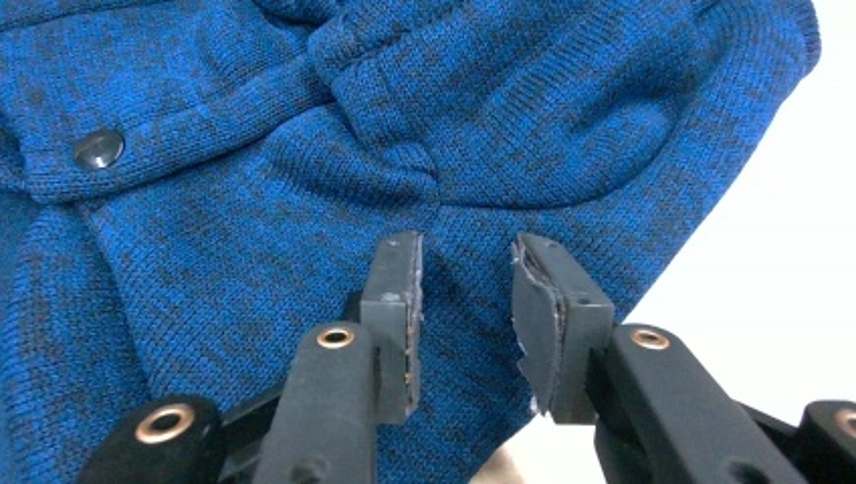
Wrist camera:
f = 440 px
open gripper how much for the dark snap button at (x=97, y=148), in inches? 0.5 inches
distance from camera to the knit at (x=303, y=202), in inches? 3.9 inches
